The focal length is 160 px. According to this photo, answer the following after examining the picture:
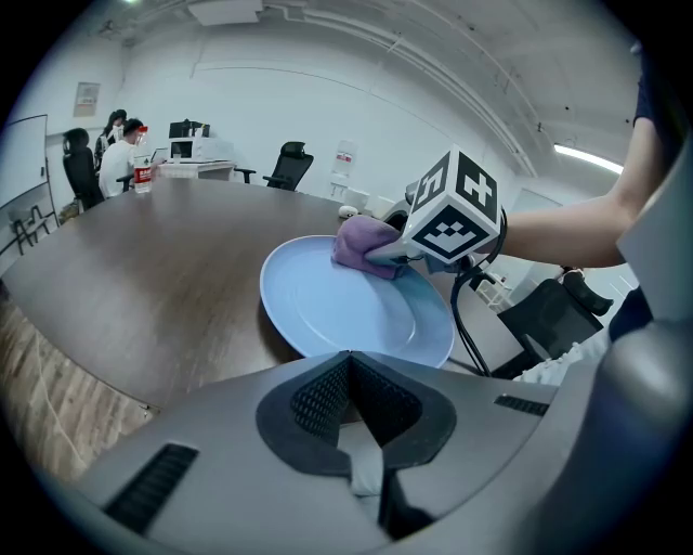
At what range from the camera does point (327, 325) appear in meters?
0.17

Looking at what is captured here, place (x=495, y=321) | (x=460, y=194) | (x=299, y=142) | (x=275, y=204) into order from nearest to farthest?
(x=460, y=194) < (x=495, y=321) < (x=275, y=204) < (x=299, y=142)

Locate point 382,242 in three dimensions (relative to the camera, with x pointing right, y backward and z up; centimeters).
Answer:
(5.5, -24.7, 4.9)

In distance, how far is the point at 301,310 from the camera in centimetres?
17.5

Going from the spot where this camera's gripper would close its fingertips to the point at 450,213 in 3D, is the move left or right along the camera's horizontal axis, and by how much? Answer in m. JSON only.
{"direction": "right", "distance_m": 0.071}

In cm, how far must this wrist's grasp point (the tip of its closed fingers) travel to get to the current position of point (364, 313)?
9.6

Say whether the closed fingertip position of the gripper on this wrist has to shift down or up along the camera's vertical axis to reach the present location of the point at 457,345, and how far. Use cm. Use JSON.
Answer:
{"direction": "down", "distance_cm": 5.3}

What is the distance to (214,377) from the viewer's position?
94 millimetres

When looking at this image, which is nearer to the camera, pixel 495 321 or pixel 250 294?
pixel 250 294

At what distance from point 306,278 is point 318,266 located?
0.116 ft

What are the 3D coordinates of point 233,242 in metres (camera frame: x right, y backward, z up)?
(-0.192, -0.242, 0.054)

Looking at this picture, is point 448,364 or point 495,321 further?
point 495,321

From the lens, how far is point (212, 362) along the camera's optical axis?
103 mm

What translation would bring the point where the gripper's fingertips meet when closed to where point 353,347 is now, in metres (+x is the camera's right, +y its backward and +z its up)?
(-0.001, -0.049, -0.022)

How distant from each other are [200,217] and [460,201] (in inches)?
17.40

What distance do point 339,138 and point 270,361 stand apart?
2895 mm

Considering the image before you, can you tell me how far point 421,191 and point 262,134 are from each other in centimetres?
294.6

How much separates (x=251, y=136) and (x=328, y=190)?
1.49m

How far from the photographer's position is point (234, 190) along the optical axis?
0.49m

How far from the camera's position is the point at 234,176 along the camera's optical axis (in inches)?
81.91

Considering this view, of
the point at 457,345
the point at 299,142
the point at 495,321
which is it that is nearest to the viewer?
the point at 457,345

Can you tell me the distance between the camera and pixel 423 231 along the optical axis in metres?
0.14

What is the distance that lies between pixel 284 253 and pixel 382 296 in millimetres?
156

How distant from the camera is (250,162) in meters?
2.02

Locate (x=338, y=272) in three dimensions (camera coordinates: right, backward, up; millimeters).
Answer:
(-14, -252, 2)

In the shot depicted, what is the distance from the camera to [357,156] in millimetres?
2250
